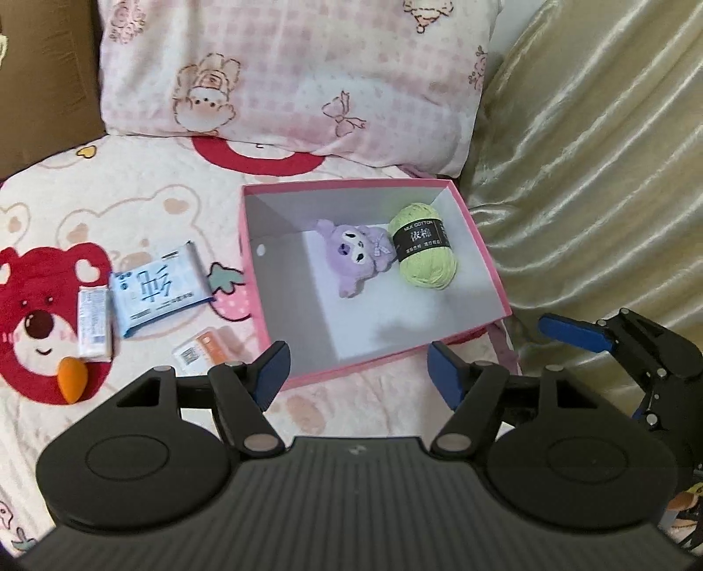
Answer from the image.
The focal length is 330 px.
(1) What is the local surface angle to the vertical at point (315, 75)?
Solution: 25°.
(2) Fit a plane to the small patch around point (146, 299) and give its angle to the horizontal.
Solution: 6°.
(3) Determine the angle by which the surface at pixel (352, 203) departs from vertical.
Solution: 2°.
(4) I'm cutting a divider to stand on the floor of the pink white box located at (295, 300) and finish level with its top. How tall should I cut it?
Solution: 10.0 cm.
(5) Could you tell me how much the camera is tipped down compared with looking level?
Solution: 61°.
